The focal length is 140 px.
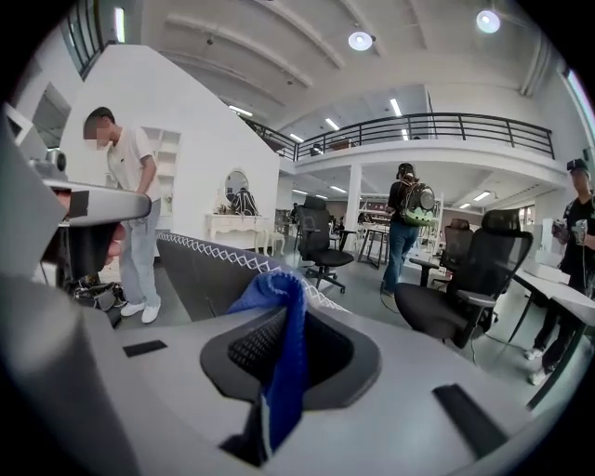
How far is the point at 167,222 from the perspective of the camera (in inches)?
49.44

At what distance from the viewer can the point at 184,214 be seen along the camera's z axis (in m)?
1.765

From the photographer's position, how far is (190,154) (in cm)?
163.3

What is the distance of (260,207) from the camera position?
2.726m

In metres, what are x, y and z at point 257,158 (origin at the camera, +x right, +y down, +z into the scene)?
(-0.780, -1.522, 2.490)

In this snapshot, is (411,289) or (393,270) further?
(393,270)

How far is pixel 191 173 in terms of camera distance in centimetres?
171.6

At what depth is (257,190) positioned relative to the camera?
260.5 cm

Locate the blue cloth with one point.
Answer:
(286, 346)

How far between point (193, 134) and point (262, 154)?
51.91 inches

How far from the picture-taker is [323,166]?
13.461 ft

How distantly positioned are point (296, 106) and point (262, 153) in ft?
14.491

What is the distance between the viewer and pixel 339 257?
1.487 metres

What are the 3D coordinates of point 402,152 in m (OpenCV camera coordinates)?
(2.378, -1.917, 2.471)

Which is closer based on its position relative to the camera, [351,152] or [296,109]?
[351,152]

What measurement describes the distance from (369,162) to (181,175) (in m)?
3.935

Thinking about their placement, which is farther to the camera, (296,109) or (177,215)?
(296,109)

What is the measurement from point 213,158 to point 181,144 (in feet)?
1.797
